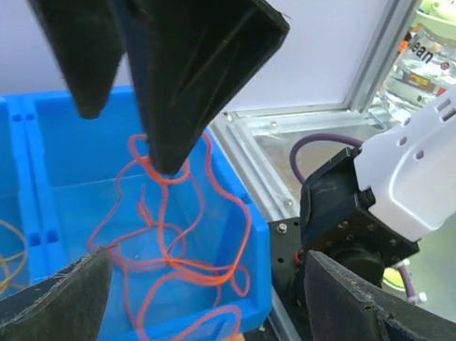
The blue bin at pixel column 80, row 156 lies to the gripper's left.
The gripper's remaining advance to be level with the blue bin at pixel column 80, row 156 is 23 centimeters.
